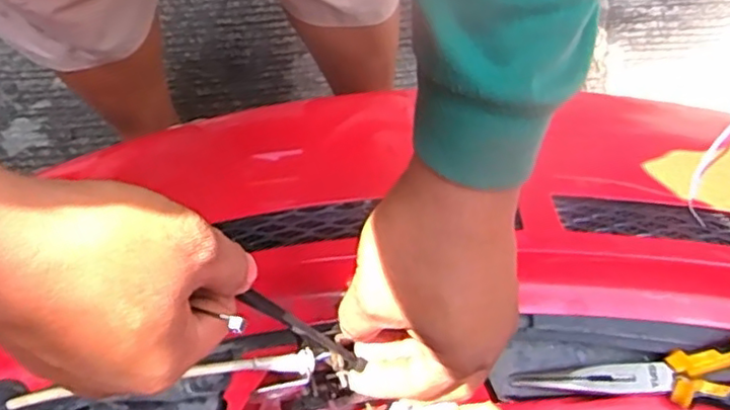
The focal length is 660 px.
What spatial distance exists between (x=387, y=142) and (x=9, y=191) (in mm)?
482

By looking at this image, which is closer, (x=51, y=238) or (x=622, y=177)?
(x=51, y=238)

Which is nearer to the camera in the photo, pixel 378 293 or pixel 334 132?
pixel 378 293

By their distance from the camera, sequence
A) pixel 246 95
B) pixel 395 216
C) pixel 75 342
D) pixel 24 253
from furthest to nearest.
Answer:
pixel 246 95 > pixel 395 216 > pixel 75 342 > pixel 24 253

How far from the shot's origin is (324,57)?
2.585ft

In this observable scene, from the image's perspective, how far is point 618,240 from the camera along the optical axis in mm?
441

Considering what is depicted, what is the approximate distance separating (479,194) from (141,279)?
0.457ft

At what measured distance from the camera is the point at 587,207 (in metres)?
0.466

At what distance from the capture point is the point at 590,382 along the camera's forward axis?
0.421 meters

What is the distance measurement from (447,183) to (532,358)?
0.703ft

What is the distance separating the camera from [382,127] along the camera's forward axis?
0.701m

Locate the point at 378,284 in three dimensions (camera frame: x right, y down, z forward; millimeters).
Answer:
(7, 36, 303)

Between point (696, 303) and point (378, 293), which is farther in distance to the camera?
point (696, 303)

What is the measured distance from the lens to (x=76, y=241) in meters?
0.242

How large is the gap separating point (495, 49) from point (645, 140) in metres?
0.446

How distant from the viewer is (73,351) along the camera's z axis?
0.261 metres

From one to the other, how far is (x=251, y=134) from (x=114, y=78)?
199 mm

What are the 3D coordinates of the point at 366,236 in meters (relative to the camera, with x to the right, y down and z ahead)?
(0.001, 0.014, 0.308)

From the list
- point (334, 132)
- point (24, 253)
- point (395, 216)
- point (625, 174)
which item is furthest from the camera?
point (334, 132)

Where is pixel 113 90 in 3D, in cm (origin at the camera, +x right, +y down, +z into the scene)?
(-31.9, -14.7, 85.4)

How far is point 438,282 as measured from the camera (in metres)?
0.292

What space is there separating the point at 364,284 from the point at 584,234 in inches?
8.05

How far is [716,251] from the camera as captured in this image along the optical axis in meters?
0.423
